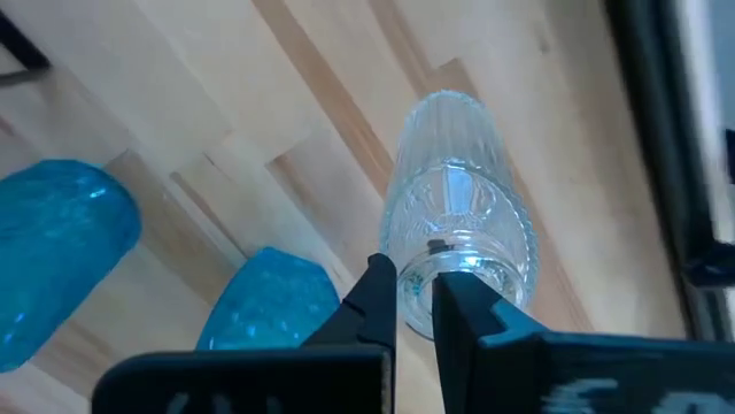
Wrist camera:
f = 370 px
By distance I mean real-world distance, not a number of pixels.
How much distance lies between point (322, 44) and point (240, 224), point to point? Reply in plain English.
Approximately 110 mm.
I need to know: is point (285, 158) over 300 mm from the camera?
Nope.
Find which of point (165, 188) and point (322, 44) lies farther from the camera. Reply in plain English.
Point (165, 188) is the farther one.
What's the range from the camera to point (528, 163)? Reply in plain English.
Roughly 212 mm.
